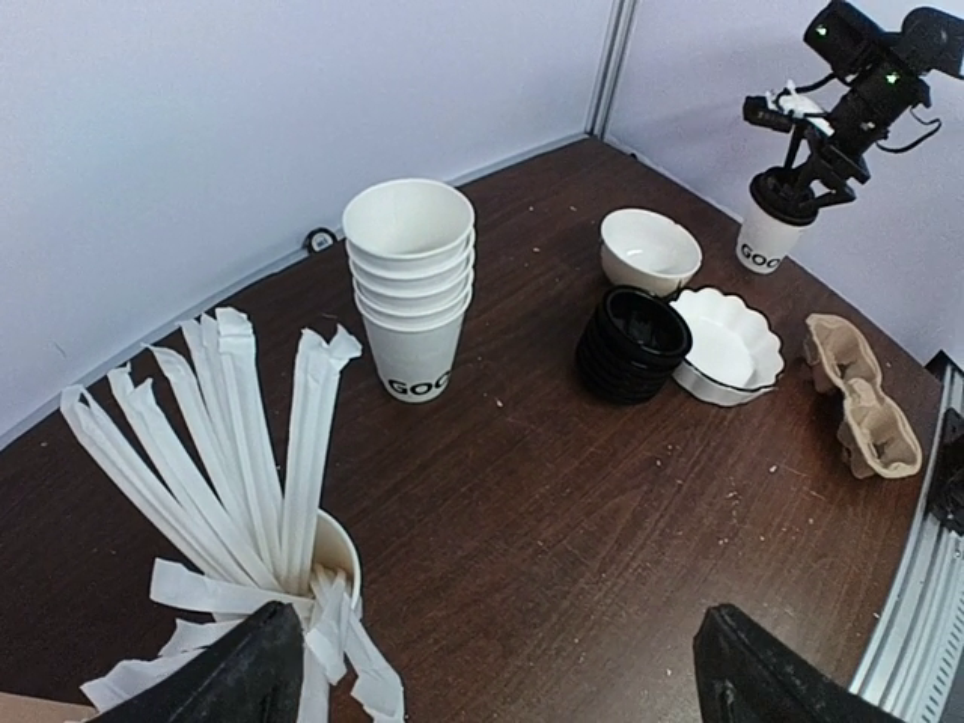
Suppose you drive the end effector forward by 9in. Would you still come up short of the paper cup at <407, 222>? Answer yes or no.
Yes

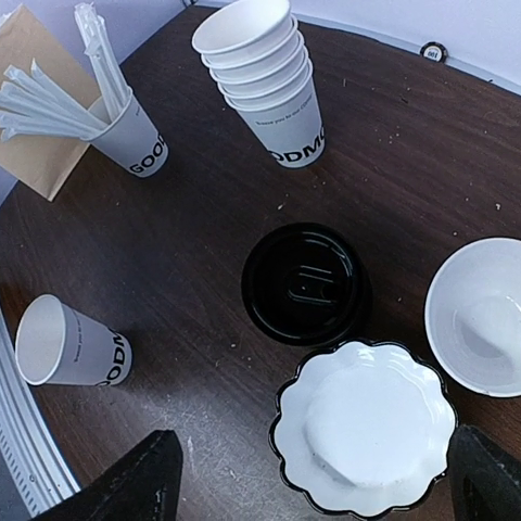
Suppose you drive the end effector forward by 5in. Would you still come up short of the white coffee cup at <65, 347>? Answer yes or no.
Yes

